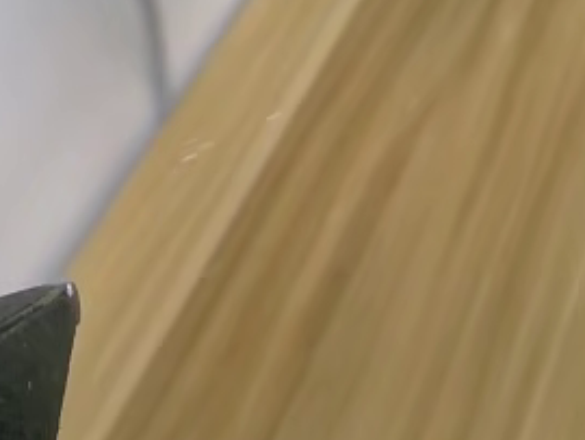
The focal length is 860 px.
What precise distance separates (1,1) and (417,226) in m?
0.185

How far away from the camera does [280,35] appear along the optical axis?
444 mm

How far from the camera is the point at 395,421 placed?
0.319 m

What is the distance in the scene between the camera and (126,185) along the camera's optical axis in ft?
1.336

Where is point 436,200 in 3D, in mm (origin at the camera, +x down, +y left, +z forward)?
(-8, -62, 366)

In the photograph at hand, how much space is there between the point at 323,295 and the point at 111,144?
0.150 metres

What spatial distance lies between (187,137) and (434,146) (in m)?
0.119

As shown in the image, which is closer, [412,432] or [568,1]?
[412,432]

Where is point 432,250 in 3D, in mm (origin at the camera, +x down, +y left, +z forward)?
(13, -58, 353)

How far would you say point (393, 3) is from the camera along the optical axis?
0.436m

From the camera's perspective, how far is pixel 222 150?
409mm

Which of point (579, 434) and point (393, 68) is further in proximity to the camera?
point (393, 68)

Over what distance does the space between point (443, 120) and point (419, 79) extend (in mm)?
28

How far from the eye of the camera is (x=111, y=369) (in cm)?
35.4

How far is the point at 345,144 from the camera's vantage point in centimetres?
39.4

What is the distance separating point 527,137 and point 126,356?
0.638ft

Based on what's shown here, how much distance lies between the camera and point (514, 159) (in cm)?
36.7

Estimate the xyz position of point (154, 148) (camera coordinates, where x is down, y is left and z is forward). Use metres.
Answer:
(-0.034, 0.066, 0.416)

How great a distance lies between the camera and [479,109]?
1.264 ft

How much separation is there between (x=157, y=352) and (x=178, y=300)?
2.5cm

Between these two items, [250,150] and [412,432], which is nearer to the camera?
[412,432]
